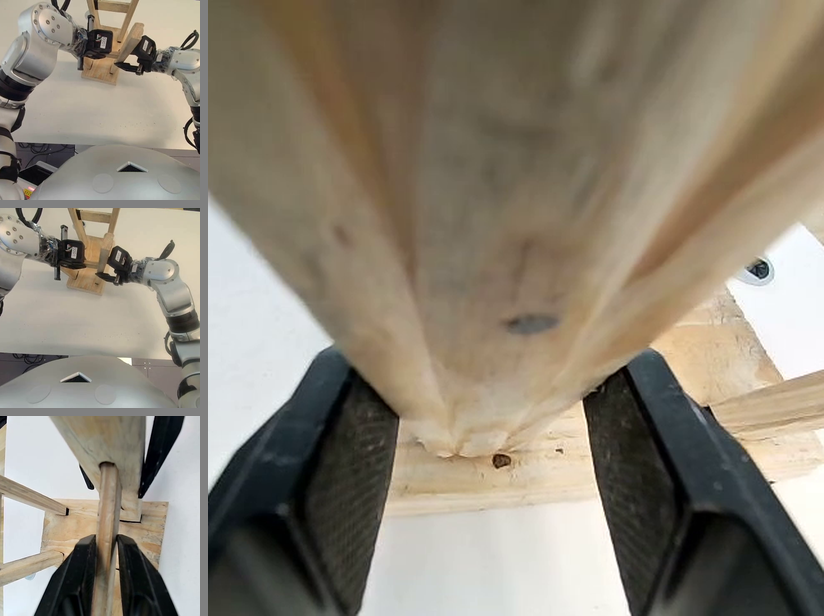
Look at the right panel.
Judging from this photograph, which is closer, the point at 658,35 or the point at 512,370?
the point at 658,35

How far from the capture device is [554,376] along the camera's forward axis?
6.8cm

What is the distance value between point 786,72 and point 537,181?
0.082 ft

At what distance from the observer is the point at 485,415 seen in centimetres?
7.9

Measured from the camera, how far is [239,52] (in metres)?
0.03

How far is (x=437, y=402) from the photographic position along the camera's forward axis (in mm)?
72

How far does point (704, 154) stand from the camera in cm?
4.5

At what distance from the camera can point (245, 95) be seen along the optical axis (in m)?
0.04

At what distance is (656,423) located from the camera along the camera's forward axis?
0.204 feet

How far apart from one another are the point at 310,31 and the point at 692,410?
0.07 metres

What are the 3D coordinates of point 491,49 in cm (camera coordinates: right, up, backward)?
(-0.2, 2.3, -3.6)

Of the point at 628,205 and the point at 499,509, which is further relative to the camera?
the point at 499,509

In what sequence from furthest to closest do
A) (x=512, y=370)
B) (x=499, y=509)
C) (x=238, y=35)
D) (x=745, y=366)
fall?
(x=745, y=366)
(x=499, y=509)
(x=512, y=370)
(x=238, y=35)

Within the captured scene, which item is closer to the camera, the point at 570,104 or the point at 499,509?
the point at 570,104

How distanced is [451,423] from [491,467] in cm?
6.5

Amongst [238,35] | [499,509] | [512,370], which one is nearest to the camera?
[238,35]

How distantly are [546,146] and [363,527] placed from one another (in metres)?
0.07

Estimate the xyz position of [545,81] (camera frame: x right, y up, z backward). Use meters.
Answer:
(0.003, 0.021, -0.038)

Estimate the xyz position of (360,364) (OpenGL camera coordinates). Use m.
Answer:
(-0.026, -0.009, -0.062)

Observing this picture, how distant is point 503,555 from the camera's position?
0.456ft

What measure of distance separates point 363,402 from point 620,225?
4.9cm

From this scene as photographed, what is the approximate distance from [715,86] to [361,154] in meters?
0.04

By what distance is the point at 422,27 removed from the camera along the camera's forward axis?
0.116 feet
